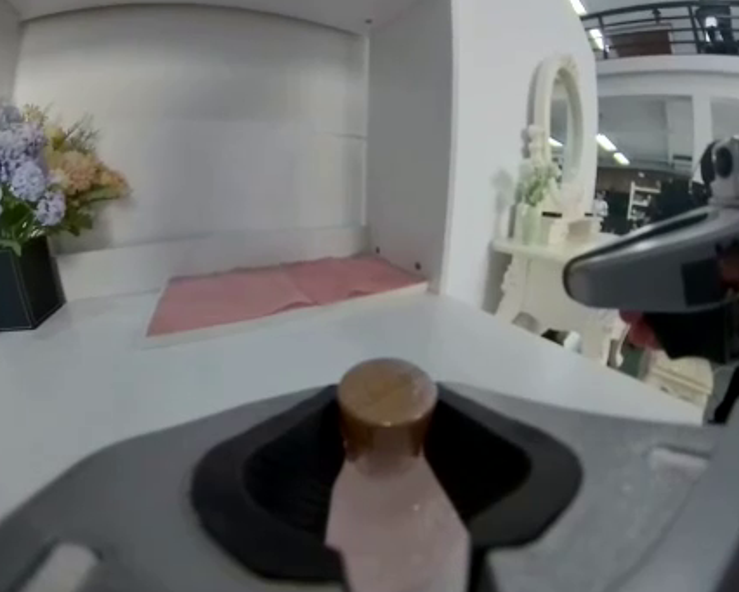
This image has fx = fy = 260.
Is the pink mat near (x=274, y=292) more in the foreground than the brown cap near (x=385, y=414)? Nope
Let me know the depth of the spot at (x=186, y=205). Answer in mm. 371 millimetres
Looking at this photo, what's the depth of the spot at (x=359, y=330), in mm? 308 millimetres
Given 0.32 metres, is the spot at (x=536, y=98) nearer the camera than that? Nope
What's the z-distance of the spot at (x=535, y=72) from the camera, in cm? 70.8 centimetres
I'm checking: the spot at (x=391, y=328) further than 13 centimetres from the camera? Yep
